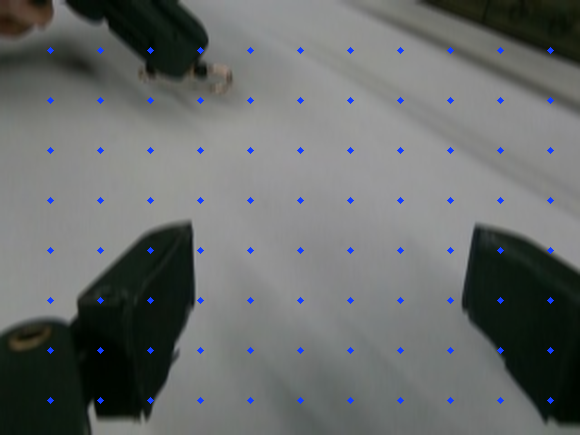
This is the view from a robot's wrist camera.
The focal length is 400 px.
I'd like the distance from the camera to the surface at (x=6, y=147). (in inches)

7.9 in

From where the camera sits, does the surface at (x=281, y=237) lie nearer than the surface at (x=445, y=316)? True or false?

false

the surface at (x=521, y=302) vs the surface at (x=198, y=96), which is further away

the surface at (x=198, y=96)

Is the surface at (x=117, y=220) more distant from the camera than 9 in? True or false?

false

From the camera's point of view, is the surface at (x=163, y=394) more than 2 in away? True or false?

true

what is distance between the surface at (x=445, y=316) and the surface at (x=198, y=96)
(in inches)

6.7 in

